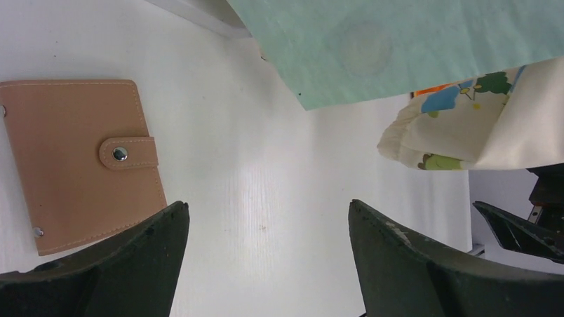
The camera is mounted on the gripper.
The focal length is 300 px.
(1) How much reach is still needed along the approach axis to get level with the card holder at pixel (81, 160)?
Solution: 4.6 centimeters.
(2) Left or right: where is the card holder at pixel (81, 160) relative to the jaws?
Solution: Left.
